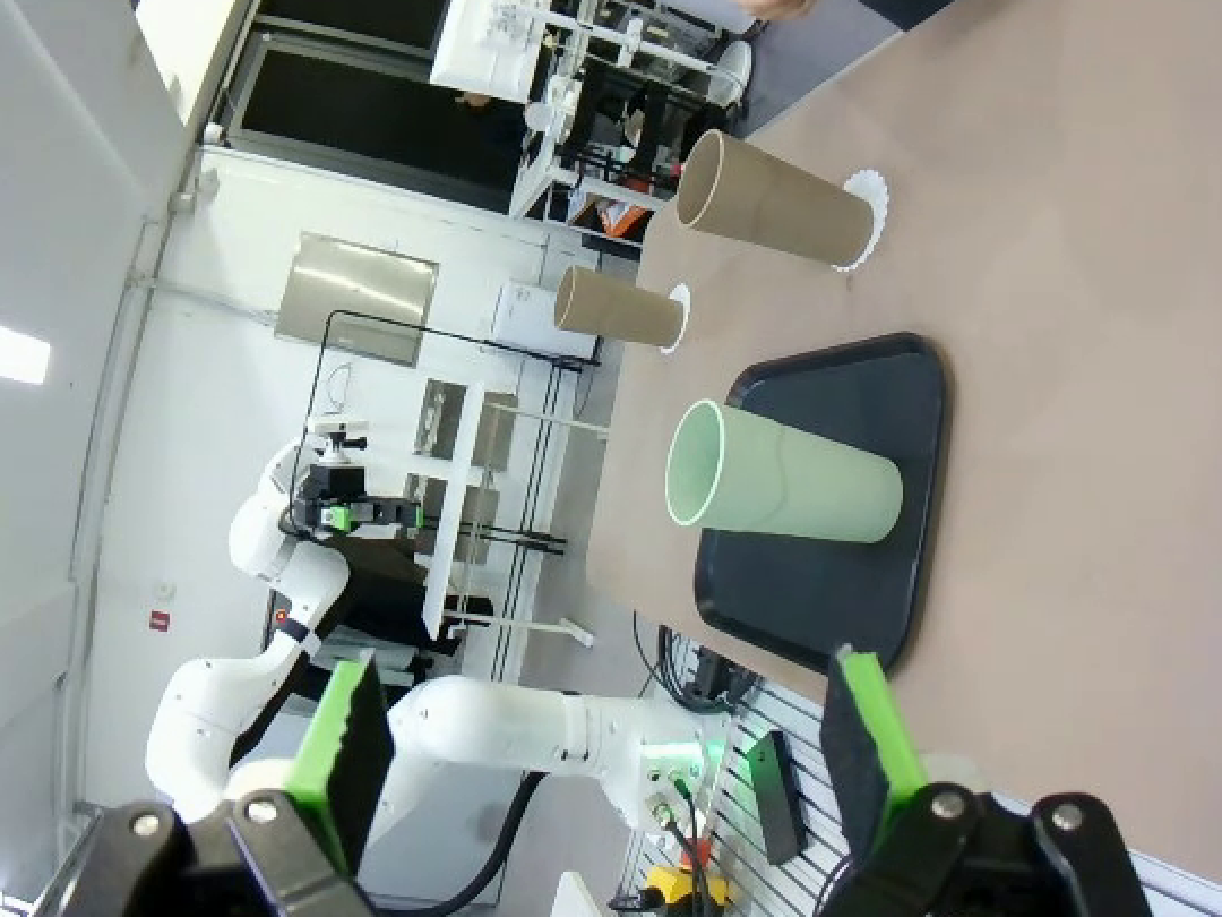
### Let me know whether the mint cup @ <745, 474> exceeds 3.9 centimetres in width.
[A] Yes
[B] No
[A]

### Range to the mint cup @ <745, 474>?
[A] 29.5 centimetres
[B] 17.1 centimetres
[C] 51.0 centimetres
[C]

